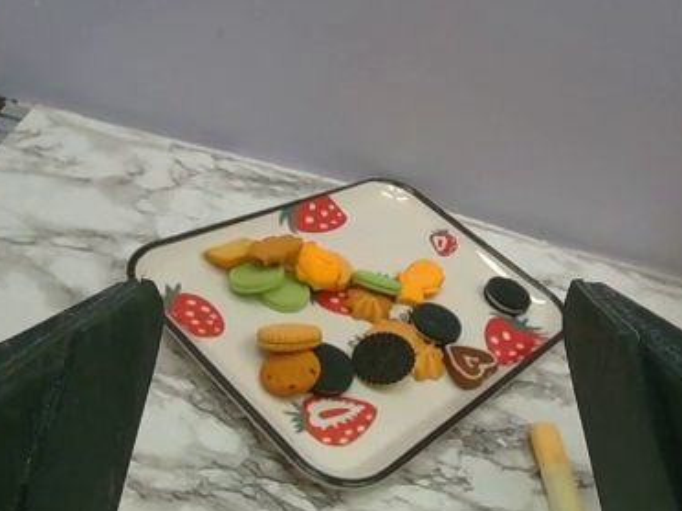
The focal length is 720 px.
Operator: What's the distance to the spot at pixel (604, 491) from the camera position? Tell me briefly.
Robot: About 12.5 centimeters from the camera.
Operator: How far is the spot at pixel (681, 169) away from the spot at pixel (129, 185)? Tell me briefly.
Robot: Close to 58.1 centimeters.
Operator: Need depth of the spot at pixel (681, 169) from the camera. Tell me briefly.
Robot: Somewhere near 76.9 centimeters.
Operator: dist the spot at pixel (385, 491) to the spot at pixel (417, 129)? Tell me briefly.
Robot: About 39.8 centimeters, straight-line.
